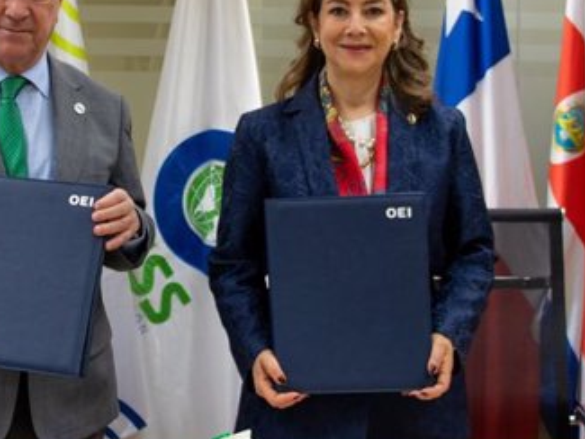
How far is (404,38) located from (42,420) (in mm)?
968

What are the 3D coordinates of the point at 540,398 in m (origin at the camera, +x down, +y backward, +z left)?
(0.36, -2.43, -0.50)

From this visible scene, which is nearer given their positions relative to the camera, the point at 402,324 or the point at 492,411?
the point at 402,324

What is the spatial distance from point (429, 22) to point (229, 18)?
93 cm

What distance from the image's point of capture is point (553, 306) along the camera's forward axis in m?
2.43

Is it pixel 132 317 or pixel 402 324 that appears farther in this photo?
pixel 132 317

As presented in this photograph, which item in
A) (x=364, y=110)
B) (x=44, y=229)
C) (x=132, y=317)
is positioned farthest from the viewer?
(x=132, y=317)

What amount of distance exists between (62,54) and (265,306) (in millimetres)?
1487

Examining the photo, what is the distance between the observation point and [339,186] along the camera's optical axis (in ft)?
6.74

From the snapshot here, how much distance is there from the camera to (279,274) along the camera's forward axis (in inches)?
71.3

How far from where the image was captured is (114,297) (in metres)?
3.19

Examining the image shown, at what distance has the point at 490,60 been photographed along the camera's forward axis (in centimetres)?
348

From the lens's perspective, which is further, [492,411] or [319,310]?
[492,411]

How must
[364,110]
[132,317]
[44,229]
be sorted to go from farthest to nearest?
[132,317] > [364,110] > [44,229]

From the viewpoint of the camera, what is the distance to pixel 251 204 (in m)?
2.03

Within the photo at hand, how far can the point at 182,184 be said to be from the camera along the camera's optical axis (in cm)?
326

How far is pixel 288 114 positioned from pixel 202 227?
1.21 metres

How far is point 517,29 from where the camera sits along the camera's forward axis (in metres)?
3.99

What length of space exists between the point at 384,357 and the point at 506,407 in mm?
725

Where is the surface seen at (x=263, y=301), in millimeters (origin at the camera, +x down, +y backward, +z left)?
(142, -2006, 51)

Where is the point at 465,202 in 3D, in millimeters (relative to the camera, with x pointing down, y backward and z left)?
(-31, -2065, -301)

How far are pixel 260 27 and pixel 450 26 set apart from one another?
72 centimetres

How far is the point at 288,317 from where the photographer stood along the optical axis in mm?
1808
